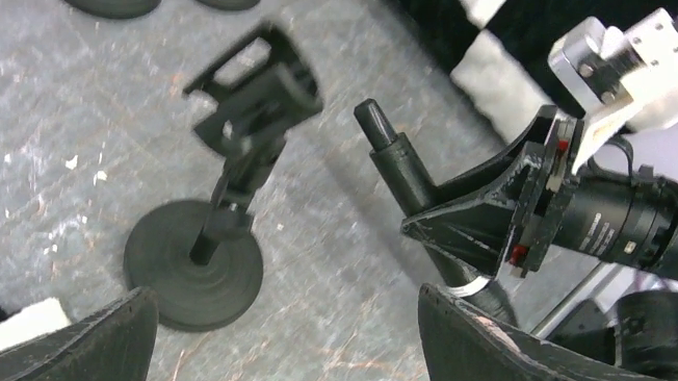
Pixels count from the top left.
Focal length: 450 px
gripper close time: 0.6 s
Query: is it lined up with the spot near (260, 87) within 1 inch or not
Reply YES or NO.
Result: NO.
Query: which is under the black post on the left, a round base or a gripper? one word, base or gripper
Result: base
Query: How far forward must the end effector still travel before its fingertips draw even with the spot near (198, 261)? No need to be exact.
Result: 5 inches.
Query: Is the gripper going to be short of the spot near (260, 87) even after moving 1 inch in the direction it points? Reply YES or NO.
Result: YES.
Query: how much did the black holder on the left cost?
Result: can't tell from the photo
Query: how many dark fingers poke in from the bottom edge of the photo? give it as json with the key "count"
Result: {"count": 2}
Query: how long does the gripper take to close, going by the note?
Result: the gripper takes 0.6 s to close.
